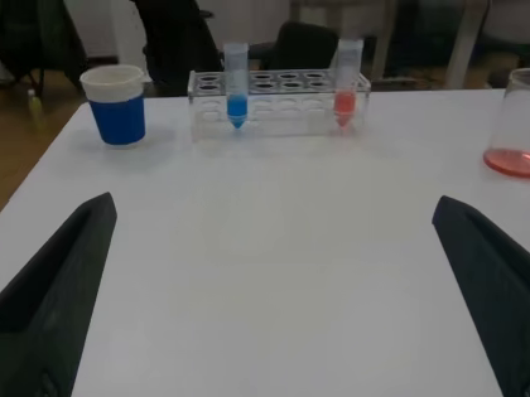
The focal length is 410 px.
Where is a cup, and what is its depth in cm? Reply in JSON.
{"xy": [125, 125], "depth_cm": 51.9}
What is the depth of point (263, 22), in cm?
320.7
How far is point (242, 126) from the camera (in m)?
0.589
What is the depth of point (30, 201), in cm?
44.8
